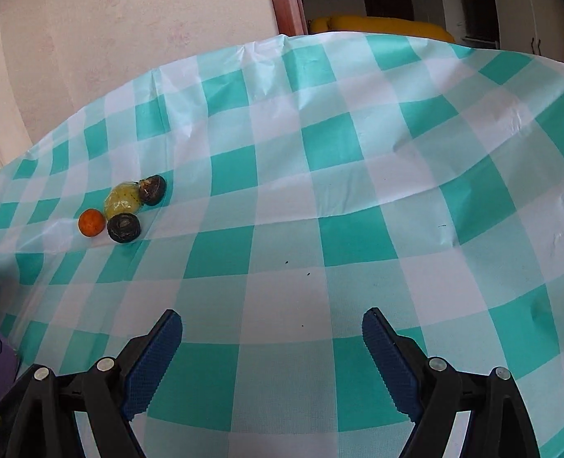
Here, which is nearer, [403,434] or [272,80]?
[403,434]

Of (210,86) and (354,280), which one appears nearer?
(354,280)

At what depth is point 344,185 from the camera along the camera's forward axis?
235mm

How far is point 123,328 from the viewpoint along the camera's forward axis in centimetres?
16.3

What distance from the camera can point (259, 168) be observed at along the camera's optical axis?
0.274 m

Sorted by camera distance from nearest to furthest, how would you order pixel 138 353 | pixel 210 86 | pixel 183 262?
pixel 138 353 → pixel 183 262 → pixel 210 86

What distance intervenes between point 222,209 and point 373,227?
0.491 ft

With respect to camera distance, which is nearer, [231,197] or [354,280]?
[354,280]

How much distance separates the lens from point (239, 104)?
291mm

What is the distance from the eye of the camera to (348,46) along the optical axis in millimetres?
245

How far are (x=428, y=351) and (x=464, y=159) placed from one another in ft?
0.511

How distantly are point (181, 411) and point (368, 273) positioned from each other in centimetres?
15.4

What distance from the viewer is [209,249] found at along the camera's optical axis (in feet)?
0.708

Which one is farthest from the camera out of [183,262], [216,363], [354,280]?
[183,262]

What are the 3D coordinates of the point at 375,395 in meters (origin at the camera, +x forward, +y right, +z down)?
(0.108, 0.051, 0.088)

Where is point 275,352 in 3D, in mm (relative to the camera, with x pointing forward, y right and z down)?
(138, -4, 73)

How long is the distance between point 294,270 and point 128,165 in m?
0.294

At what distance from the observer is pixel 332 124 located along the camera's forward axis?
25.1cm

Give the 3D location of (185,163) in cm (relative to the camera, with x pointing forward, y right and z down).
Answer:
(30.2, -12.4, -8.5)

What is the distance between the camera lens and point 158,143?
1.007 feet

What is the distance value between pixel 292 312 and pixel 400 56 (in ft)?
1.020

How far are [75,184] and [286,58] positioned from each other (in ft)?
1.232

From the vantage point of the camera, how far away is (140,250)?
234 mm
